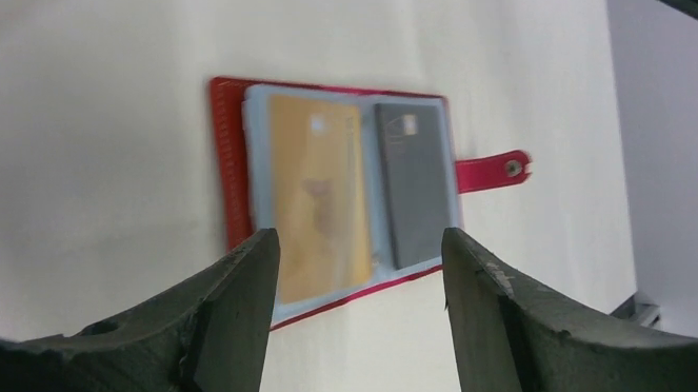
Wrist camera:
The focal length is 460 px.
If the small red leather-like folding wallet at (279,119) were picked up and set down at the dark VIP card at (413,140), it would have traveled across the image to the right.
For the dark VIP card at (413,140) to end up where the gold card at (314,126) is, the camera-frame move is 5 cm left, 0 cm up and 5 cm back.
